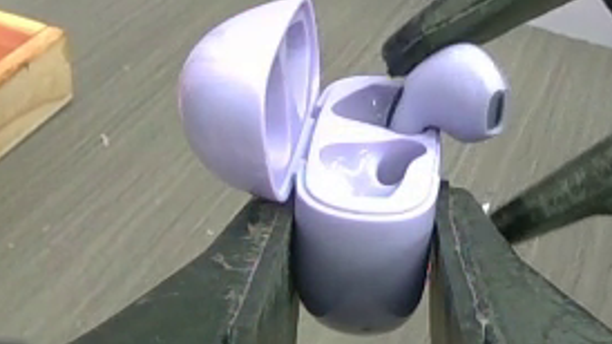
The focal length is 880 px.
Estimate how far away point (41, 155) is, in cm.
54.6
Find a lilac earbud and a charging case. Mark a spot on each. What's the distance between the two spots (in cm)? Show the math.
Lilac earbud: at (454, 92), depth ≈ 13.5 cm
Charging case: at (282, 141), depth ≈ 12.4 cm
Difference in the image plane ≈ 2.6 cm
Depth difference = 13.5 - 12.4 = 1.1 cm
Distance = √(difference in the image plane² + depth difference²) = √(2.6² + 1.1²) = 2.8 cm
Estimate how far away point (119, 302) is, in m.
0.452
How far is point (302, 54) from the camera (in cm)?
13.8
